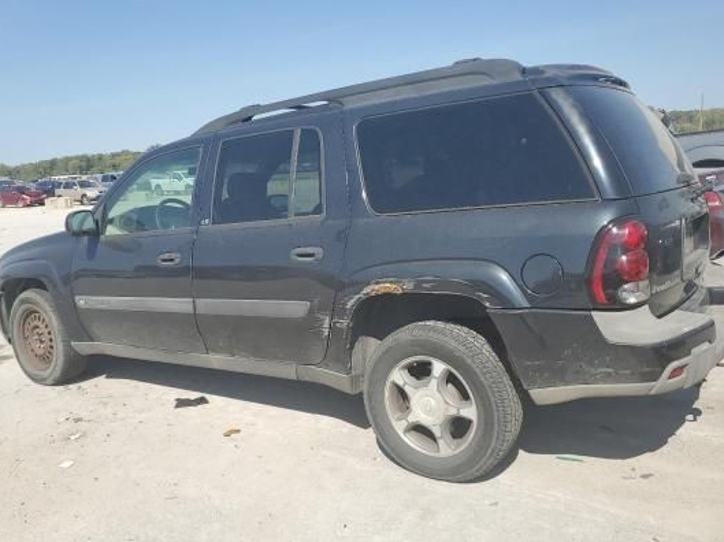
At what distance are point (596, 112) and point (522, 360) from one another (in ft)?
3.91

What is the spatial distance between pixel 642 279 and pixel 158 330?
311cm

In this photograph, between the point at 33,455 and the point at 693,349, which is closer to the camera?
the point at 693,349

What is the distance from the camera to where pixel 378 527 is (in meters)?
3.13

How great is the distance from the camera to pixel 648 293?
3.07m

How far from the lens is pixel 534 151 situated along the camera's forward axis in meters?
3.23

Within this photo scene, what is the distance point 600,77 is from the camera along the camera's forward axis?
359 centimetres

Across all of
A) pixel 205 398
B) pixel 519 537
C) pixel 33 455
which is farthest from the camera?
pixel 205 398

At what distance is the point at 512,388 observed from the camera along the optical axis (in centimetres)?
332

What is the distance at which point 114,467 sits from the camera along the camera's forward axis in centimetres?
395

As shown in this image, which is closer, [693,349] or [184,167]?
[693,349]

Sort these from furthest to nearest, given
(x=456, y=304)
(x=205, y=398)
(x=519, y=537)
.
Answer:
1. (x=205, y=398)
2. (x=456, y=304)
3. (x=519, y=537)

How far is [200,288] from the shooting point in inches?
172

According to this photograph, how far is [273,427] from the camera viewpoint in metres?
4.41

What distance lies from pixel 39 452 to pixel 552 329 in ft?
10.3

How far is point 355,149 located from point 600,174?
1319 mm

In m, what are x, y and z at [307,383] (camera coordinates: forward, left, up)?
(5.23, 0.41, -0.85)

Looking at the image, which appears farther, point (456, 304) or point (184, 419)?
point (184, 419)

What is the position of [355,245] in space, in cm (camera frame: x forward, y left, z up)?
(366, 4, 13)

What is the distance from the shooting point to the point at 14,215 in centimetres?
3305

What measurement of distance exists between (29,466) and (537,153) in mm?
3314

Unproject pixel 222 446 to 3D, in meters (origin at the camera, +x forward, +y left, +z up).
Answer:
(4.15, 0.83, -1.05)

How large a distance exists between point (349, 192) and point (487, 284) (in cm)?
97
